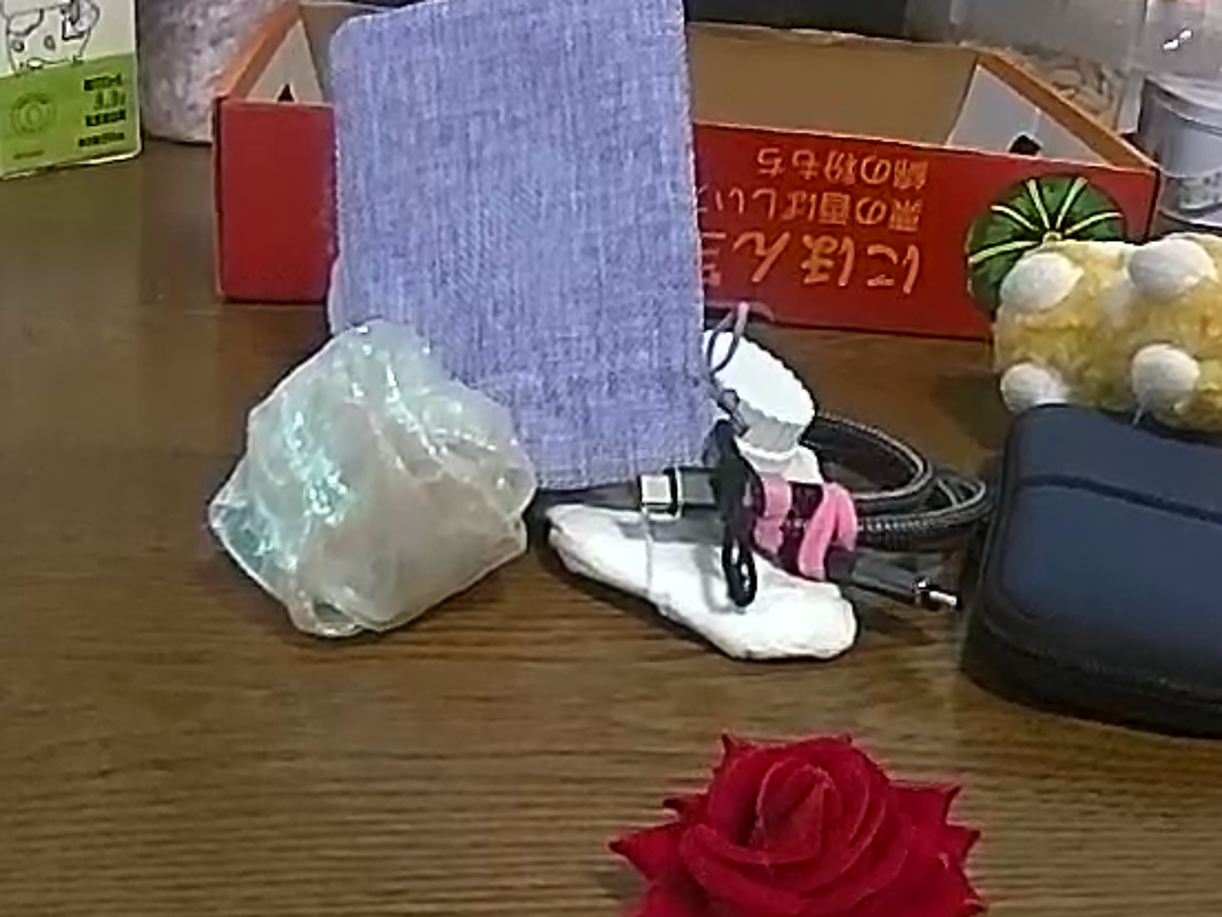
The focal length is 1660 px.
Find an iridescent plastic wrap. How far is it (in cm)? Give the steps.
Pixel: (377, 499)
Endpoints: (272, 593), (477, 394)
Size in pixels = sqrt((477 - 272)^2 + (593 - 394)^2) = 286 px
True size ≈ 6.2 cm
Depth = focal length * true size / size in pixels = 1660 * 6.2 / 286 = 36.0 cm
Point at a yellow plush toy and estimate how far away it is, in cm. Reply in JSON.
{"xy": [1187, 328], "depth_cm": 41.5}
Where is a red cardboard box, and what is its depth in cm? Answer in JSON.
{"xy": [855, 160], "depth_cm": 52.8}
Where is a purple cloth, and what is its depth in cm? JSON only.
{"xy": [512, 129], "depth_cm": 40.3}
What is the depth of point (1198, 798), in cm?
33.3
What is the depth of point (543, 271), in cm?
39.5
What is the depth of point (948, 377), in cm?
53.5
